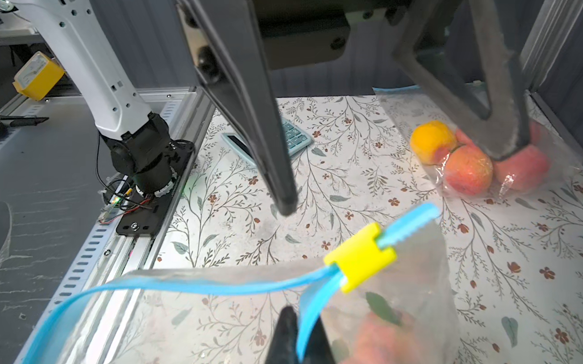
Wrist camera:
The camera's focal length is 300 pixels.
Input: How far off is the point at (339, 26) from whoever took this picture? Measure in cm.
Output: approximately 12.2 cm
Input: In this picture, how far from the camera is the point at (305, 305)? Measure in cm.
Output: approximately 8.8 cm
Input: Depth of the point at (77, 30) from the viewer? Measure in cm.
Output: approximately 35.0 cm
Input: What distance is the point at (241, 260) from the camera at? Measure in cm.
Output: approximately 46.7 cm
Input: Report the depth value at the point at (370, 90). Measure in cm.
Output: approximately 73.0 cm
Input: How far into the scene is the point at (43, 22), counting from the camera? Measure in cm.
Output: approximately 32.8 cm
